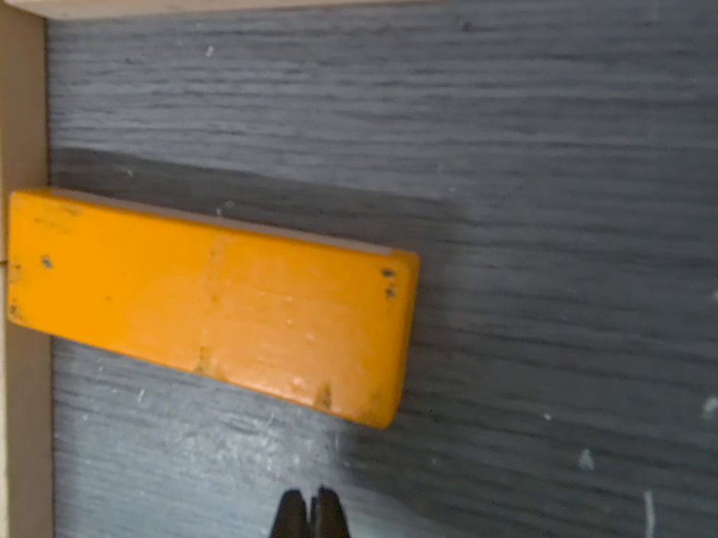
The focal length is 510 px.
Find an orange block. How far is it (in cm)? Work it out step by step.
Location: (258, 307)
Edge pixels: (191, 371), (220, 219)
Apparent size = √((220 - 191)² + (371 - 219)²) = 155 px
Physical size ≈ 2.9 cm
Distance = focal length · physical size / apparent size = 510 · 2.9 / 155 = 9.5 cm
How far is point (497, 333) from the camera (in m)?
0.09
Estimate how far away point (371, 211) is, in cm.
10.0
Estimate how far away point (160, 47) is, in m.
0.11
